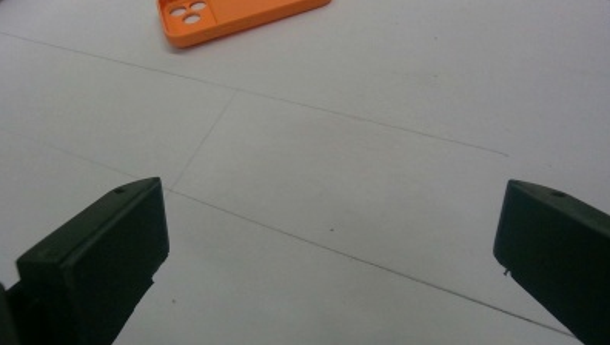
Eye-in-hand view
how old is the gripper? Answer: Can't tell its age from a photo.
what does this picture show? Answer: A gripper's two dark fingers over a pale surface marked with thin lines, with part of an orange phone case at the top edge.
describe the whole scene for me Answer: An orange phone case with camera cutouts lies at the top of the view, partly cut off by the frame. The surface under it is whitish, with thin dark lines and a few small specks. Two dark gripper fingers come in from the left and right, with nothing between them but the surface.
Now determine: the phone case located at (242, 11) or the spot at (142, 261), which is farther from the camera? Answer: phone case located at (242, 11)
